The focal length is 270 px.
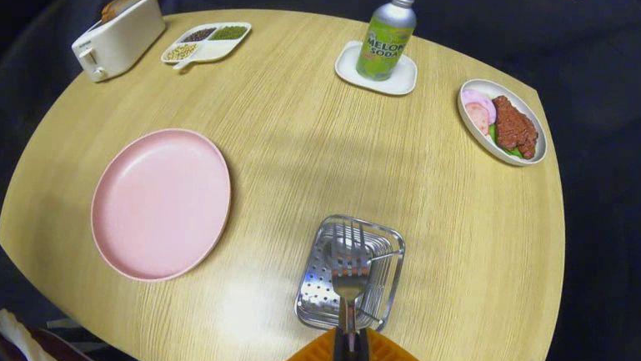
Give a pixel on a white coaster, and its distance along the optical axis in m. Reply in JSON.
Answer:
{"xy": [404, 82], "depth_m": 0.417}

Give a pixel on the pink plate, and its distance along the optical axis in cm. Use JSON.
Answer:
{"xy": [161, 203], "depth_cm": 29.8}

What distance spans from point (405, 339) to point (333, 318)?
93 millimetres

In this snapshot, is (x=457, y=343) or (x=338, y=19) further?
(x=338, y=19)

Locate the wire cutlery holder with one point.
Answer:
[315,295]

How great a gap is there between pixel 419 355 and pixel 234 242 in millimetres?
260

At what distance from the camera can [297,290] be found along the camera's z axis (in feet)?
0.870

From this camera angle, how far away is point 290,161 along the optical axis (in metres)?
0.342

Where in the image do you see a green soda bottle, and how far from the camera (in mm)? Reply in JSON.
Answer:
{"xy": [387, 37], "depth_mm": 314}

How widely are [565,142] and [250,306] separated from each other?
0.887 meters

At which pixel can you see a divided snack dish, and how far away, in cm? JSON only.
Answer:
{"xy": [207, 42], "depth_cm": 42.6}

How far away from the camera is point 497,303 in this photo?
0.266 m

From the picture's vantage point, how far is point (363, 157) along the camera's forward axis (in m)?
0.351

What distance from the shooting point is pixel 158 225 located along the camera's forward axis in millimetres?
284

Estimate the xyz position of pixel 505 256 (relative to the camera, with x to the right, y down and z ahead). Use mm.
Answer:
(253, 111, 298)

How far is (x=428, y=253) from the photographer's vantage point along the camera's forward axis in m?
0.296

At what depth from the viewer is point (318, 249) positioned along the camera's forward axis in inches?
10.62

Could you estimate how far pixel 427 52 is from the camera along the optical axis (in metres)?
0.481

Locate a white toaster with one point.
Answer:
(118, 37)

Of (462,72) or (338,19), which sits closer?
(462,72)

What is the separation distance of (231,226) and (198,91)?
0.263 m

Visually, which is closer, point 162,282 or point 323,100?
point 162,282

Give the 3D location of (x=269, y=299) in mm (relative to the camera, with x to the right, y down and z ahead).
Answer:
(-57, 140, 258)
